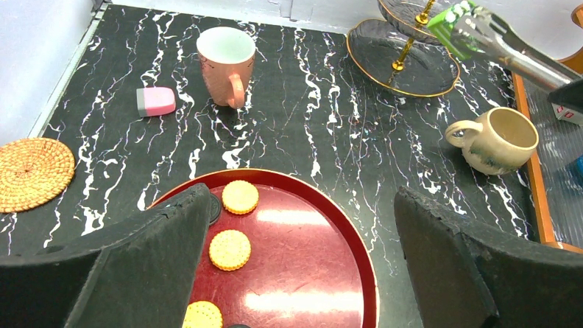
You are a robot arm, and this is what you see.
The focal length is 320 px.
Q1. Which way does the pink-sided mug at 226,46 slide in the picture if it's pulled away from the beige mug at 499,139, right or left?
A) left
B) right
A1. A)

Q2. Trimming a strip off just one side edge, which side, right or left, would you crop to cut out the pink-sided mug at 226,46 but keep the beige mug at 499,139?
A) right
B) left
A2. B)

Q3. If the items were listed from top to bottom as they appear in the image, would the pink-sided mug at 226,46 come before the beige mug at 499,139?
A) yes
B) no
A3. A)

